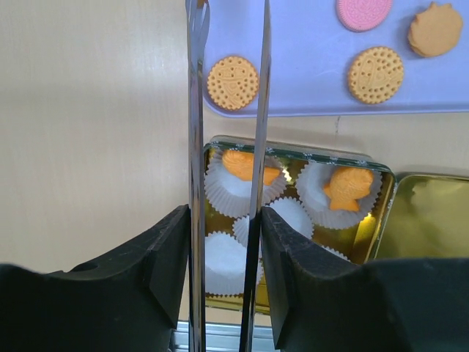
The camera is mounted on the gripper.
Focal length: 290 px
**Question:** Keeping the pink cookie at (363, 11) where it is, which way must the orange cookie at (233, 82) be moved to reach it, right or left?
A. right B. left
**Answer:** A.

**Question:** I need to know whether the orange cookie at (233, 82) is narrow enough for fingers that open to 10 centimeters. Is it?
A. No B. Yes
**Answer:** B.

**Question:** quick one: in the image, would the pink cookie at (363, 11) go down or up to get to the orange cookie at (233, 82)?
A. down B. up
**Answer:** A.

